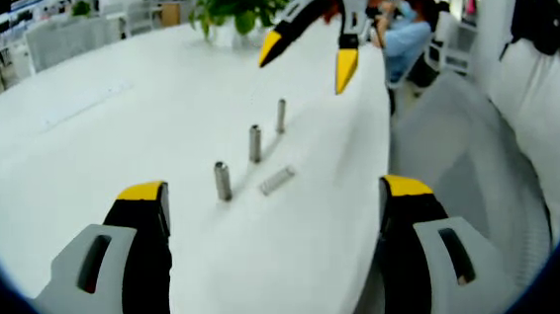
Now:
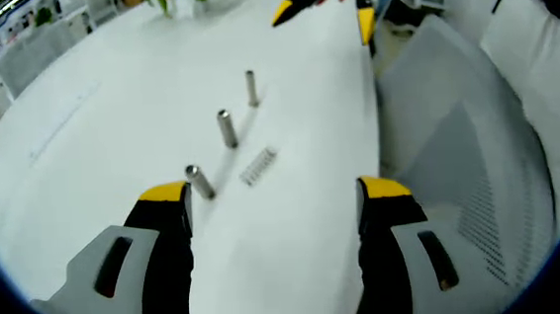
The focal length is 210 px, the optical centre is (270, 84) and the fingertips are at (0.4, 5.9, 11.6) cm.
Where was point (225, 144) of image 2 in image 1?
[249, 158]
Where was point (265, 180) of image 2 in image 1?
[282, 194]
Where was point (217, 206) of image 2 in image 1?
[232, 209]
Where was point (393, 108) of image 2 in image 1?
[402, 157]
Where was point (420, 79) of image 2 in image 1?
[429, 127]
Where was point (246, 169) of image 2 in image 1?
[265, 181]
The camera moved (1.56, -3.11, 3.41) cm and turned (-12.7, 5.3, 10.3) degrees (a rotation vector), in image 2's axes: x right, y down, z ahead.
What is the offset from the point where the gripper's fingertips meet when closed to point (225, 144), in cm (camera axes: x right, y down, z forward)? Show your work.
In image 1: (249, 158)
Lens distortion: small
Corrected for the turn = (249, 158) rotated by (12.7, -5.3, -10.3) degrees = (240, 114)
Disparity in y = 114 − 144 = -30 px
Pixels from centre = 114 − 84 = 30 px
Depth = (focal length × move down − pixels from centre × move ahead) ÷ disparity = (210 × (-3.11) − 30 × 3.41) ÷ (-30) = (-653.1 − 102.3) ÷ (-30) = -755.4 ÷ (-30) = 25.2 cm
Right of the camera ≈ -5.7 cm
Down from the camera ≈ 7.5 cm
From the fingertips = (right, down, depth) − fingertips = (-5.7, 7.5, 25.2) − (0.4, 5.9, 11.6) = (-6.1, 1.6, 13.6) cm
Between the fingers? no
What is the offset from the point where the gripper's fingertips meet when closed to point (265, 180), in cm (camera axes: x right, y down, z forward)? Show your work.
In image 1: (282, 194)
Lens distortion: too large to triangulate
Depth ≈ 21.6 cm
Right of the camera ≈ -0.5 cm
Down from the camera ≈ 10.6 cm
From the fingertips = (right, down, depth) − fingertips = (-0.5, 10.6, 21.6) − (0.4, 5.9, 11.6) = (-0.9, 4.7, 10.0) cm
Between the fingers? no
